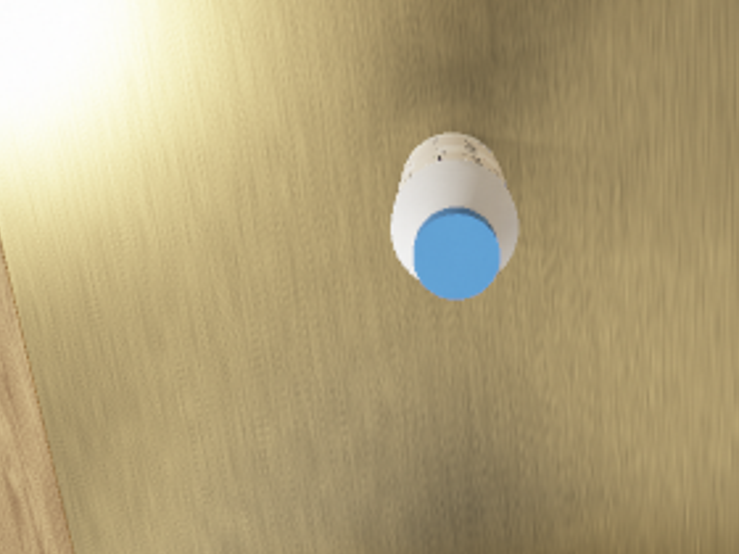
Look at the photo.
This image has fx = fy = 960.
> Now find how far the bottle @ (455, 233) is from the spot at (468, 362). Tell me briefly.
184 millimeters
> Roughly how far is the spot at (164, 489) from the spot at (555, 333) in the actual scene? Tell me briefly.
Straight line: 229 millimeters.
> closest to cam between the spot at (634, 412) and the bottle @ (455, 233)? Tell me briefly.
The bottle @ (455, 233) is closest.
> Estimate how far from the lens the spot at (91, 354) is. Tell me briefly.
Its depth is about 512 millimeters.
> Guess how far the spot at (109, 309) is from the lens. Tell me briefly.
The spot at (109, 309) sits about 505 millimeters away.
